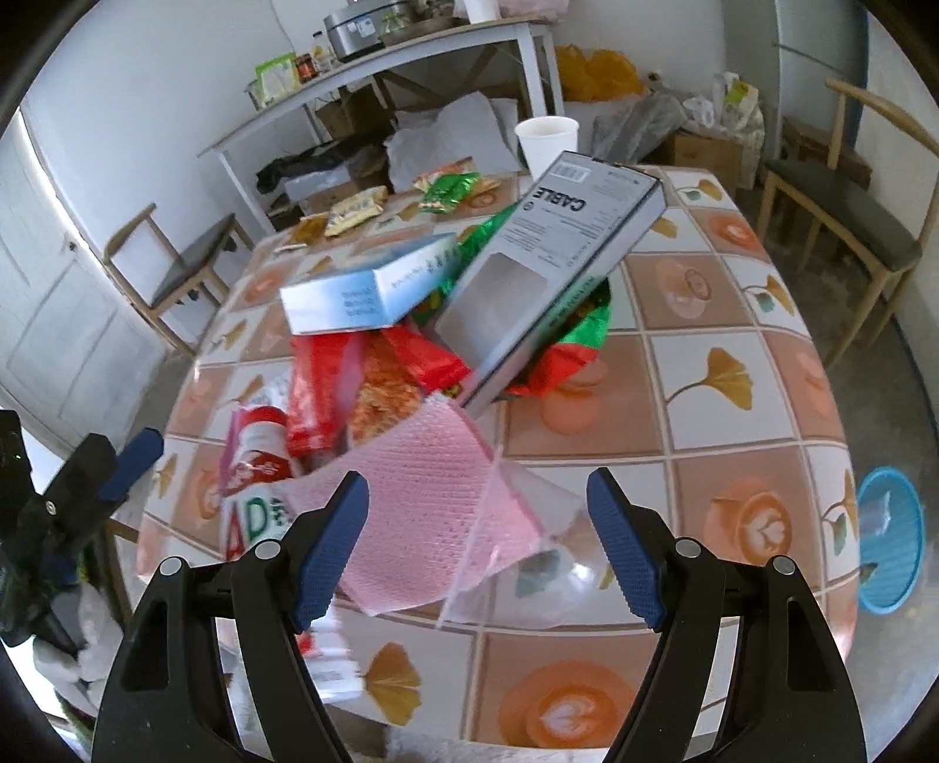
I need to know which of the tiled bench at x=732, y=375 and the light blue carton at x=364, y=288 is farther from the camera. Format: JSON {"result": "tiled bench"}
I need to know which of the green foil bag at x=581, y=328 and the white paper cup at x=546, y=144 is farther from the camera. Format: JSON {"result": "white paper cup"}
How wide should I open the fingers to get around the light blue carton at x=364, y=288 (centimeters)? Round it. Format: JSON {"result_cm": 3}
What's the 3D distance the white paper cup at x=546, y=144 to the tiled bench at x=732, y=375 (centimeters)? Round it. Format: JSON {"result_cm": 30}
